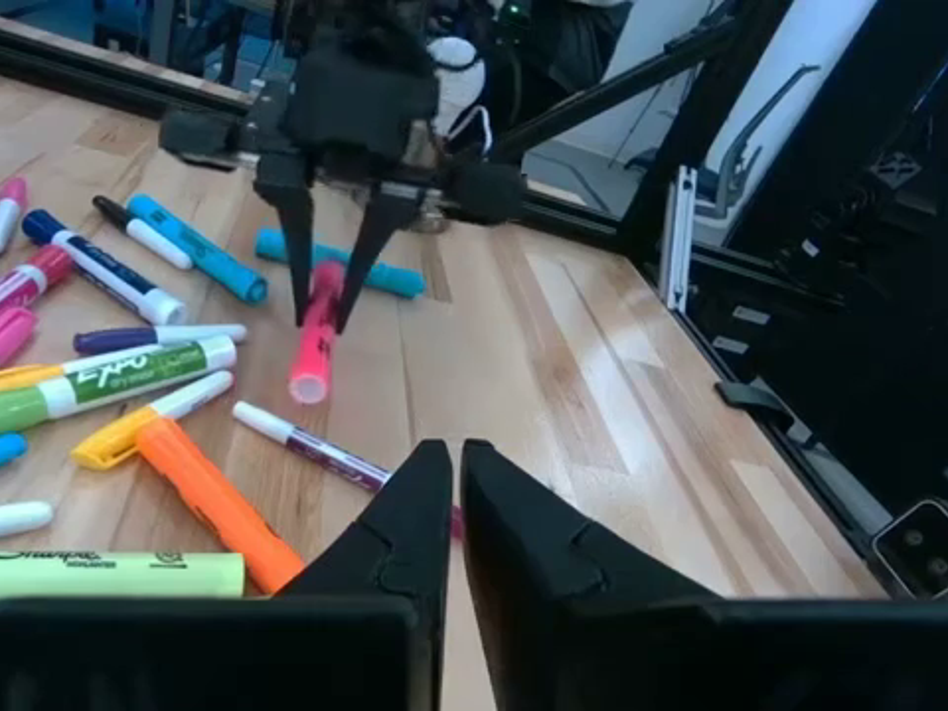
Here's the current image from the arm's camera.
[INFO] the pink marker seen at (309, 372) from gripper fingertips: 0.195m.
[INFO] side shift to align with the pale green marker seen at (10, 411): Left by 0.162m.
[INFO] the pale green marker seen at (10, 411) along-axis offset from the fingertips: 0.129m.
